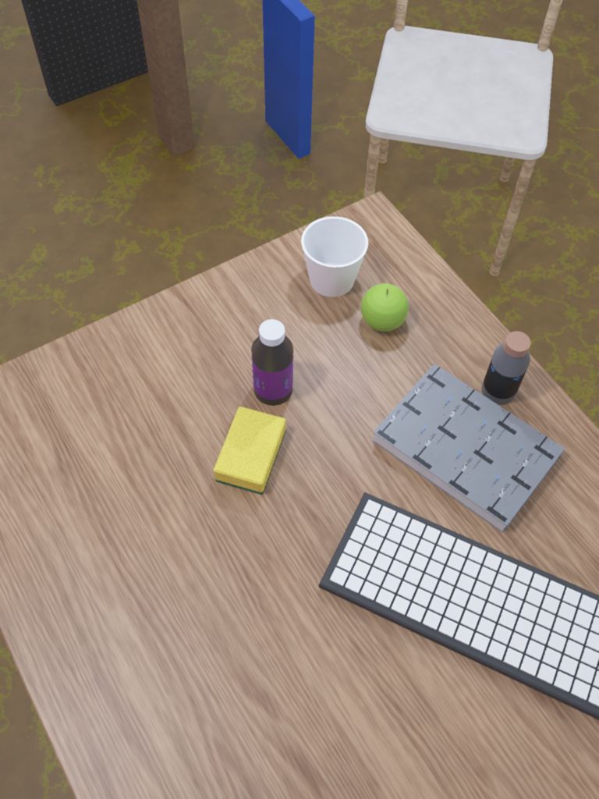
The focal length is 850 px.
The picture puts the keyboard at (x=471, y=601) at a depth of 96.5 centimeters.
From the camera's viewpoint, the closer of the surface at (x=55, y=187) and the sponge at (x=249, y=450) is the sponge at (x=249, y=450).
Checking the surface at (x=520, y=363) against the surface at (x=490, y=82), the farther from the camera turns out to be the surface at (x=490, y=82).
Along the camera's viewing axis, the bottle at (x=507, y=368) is 105.4 centimeters out.
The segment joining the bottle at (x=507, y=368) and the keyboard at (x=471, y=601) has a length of 28.7 centimeters.
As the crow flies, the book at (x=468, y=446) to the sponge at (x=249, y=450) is 27.1 centimeters.
